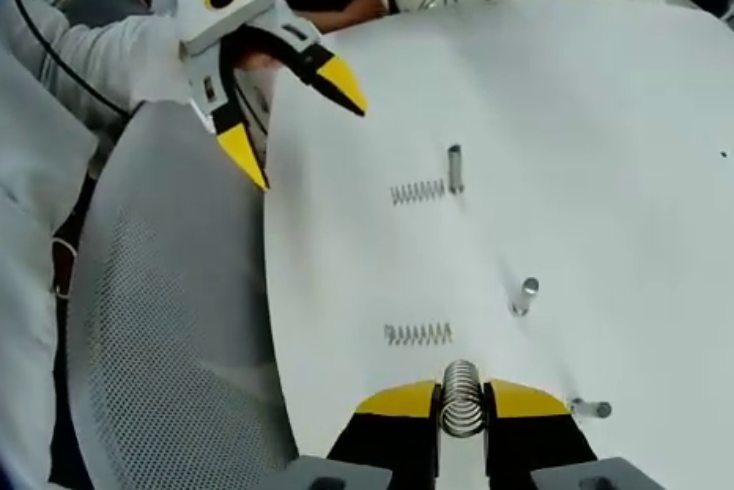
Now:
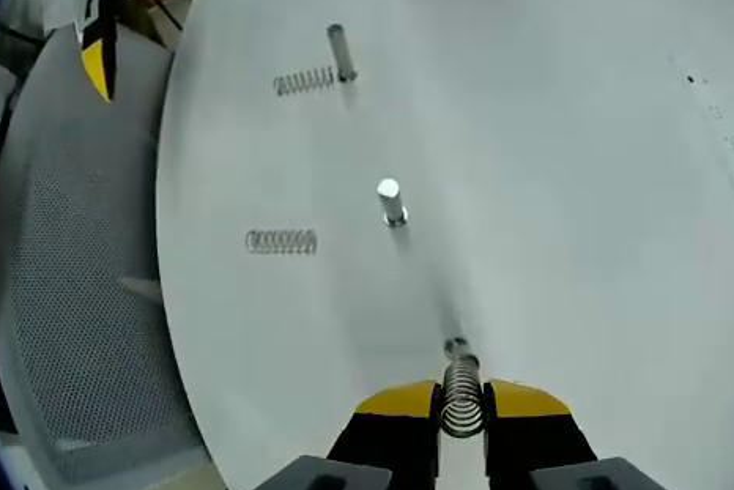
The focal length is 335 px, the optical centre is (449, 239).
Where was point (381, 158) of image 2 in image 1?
[496, 254]
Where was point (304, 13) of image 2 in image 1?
[400, 125]
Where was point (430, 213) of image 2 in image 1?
[545, 302]
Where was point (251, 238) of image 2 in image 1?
[387, 331]
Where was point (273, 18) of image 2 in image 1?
[369, 128]
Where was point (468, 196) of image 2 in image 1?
[573, 285]
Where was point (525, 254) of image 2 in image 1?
[621, 327]
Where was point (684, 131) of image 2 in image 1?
[725, 201]
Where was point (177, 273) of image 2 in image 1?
[302, 360]
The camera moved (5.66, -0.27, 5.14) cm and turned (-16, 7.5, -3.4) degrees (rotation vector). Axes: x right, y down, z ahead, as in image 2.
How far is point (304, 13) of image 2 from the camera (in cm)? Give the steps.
In image 1: (400, 125)
Lens distortion: too large to triangulate
Depth by eye: about 26.3 cm
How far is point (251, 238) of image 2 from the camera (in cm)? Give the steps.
In image 1: (387, 331)
Lens distortion: too large to triangulate
Depth by eye: about 21.6 cm
